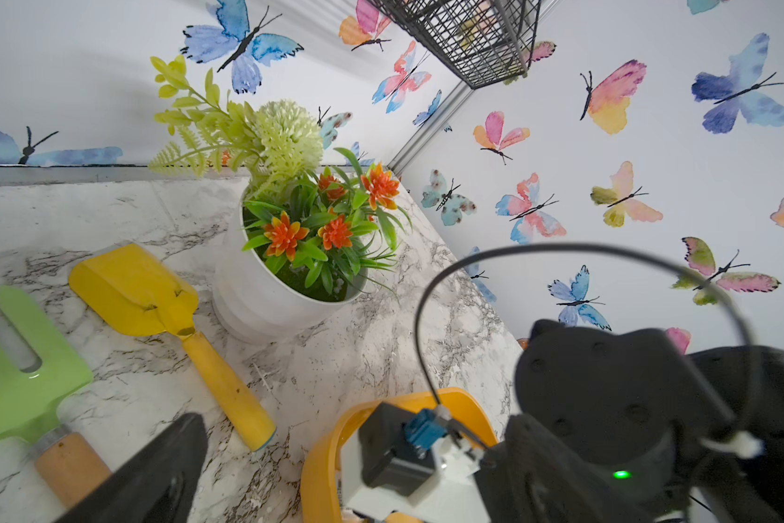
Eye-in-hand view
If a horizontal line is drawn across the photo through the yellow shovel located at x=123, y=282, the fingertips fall below it.
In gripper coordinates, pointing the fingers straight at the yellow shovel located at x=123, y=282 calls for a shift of 18 cm to the left and 5 cm down.
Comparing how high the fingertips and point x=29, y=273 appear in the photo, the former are lower.
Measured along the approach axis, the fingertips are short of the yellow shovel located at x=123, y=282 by 15 cm.
